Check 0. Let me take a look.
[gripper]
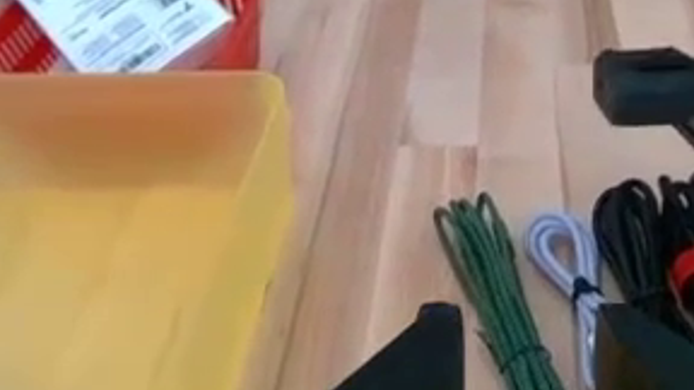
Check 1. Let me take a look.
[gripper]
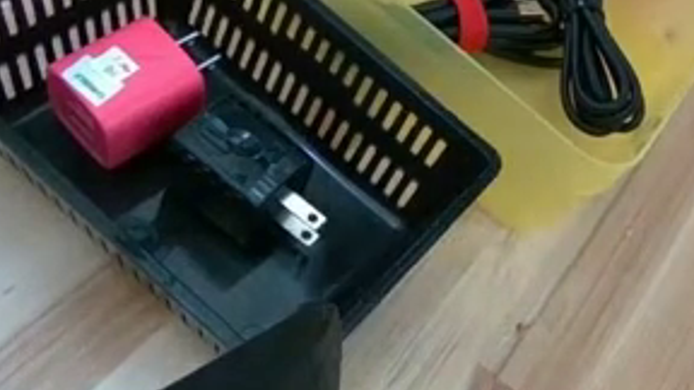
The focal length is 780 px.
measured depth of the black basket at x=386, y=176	30 centimetres
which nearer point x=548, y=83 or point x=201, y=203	Point x=201, y=203
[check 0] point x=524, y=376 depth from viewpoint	29 centimetres
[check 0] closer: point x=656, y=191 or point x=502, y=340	Point x=502, y=340
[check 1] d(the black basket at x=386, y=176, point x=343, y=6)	7 centimetres
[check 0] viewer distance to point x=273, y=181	37 centimetres
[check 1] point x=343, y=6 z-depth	29 centimetres
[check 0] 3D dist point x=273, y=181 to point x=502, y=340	13 centimetres
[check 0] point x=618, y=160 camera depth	40 centimetres
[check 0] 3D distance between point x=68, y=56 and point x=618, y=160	31 centimetres
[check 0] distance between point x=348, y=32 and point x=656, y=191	25 centimetres
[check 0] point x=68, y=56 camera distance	46 centimetres
